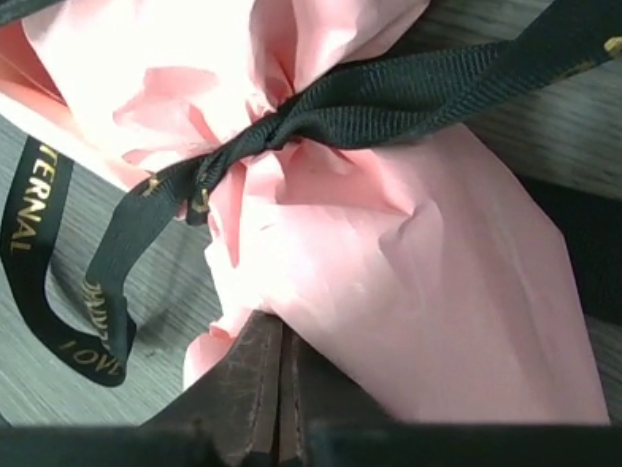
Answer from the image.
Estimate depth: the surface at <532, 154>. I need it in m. 0.135 m.
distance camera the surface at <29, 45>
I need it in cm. 13.7 cm.
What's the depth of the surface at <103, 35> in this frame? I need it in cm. 12.2 cm.
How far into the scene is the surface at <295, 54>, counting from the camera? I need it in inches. 4.7 in.
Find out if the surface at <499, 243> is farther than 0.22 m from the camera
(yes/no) No.
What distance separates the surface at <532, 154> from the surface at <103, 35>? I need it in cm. 9.2 cm.
